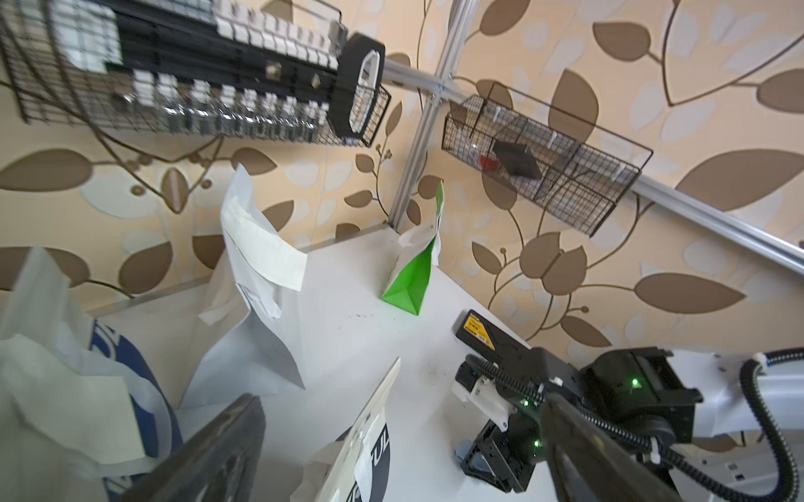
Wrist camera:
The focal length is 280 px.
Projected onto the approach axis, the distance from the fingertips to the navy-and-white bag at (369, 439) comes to nine centimetres.
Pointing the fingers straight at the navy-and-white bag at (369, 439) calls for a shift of three centimetres to the left and sixteen centimetres down.
